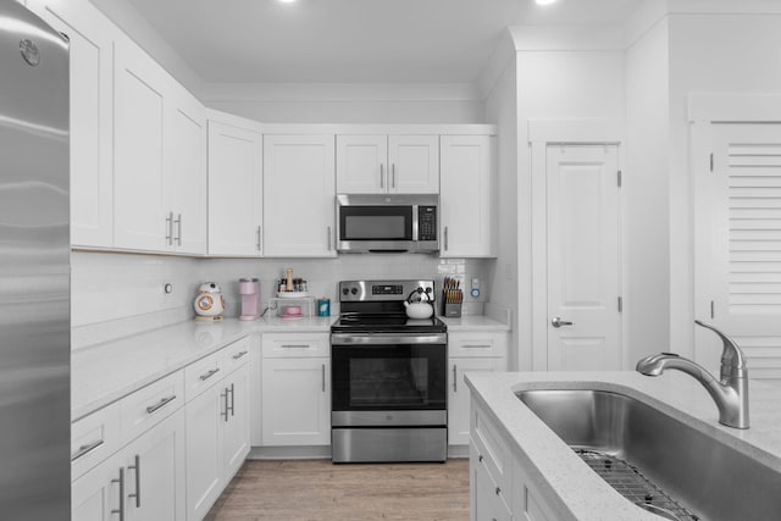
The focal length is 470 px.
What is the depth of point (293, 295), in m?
3.49
